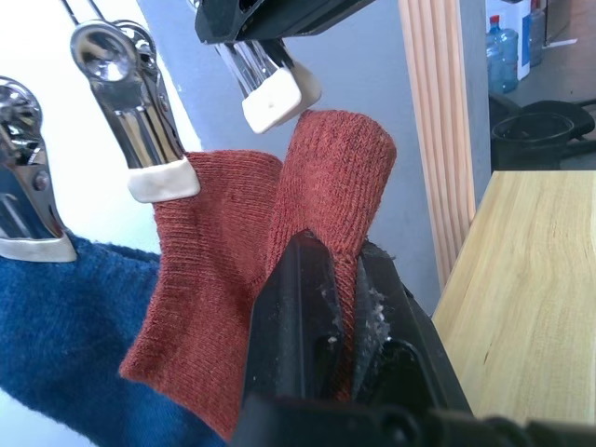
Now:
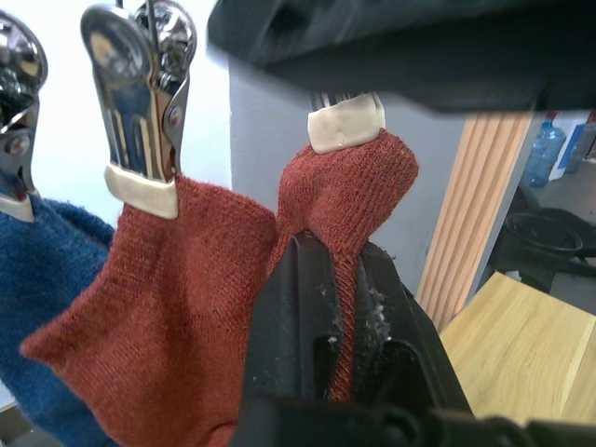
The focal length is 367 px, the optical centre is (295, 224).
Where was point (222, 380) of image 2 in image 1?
hidden
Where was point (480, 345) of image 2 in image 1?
[504, 237]
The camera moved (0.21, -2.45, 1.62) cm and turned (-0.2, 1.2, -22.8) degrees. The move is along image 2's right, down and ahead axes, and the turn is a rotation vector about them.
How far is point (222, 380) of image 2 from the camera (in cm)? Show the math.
Match in image 1: hidden, so can't triangulate
Estimated depth: about 11.2 cm
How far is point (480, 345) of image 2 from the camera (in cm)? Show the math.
Match in image 1: (504, 237)
Lens distortion: small
With the camera's turn undone = (504, 237) rotated by (0.2, -1.2, 22.8) degrees = (473, 313)
Parallax in y = 313 - 345 = -32 px
Pixels from centre = 313 - 224 = 89 px
Depth = (focal length * move down - pixels from centre * move ahead) / parallax = (367 * (-2.45) - 89 * 1.62) / (-32) = (-899.15 - 144.18) / (-32) = -1043.33 / (-32) = 32.6 cm
